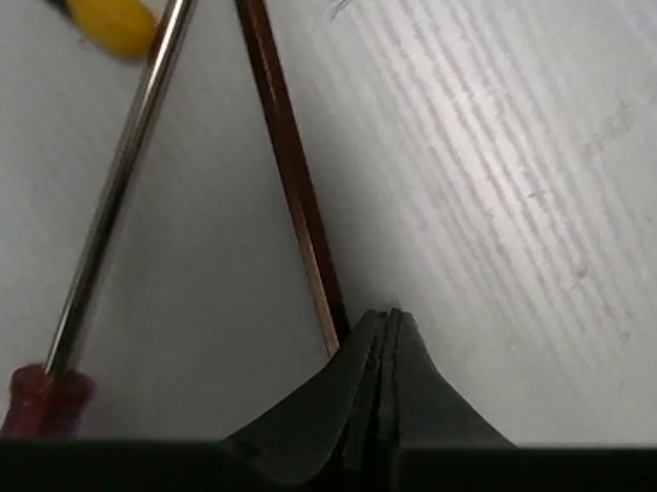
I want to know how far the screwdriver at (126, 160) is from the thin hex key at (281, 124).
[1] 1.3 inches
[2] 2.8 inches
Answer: [1]
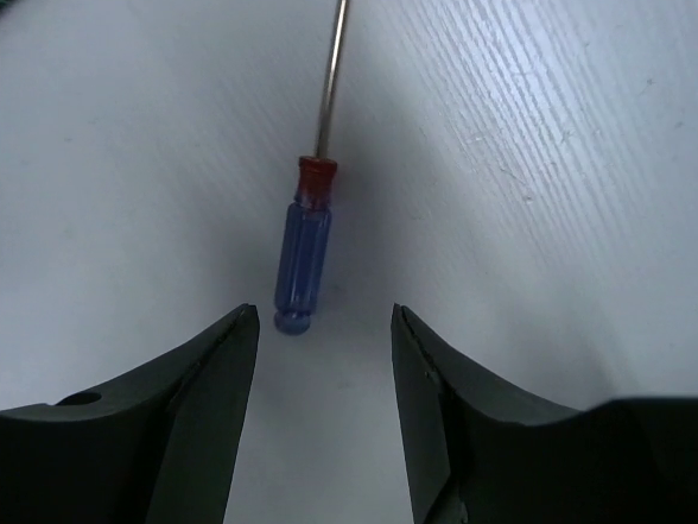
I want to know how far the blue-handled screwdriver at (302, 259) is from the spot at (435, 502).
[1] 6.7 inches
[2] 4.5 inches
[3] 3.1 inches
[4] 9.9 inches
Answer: [2]
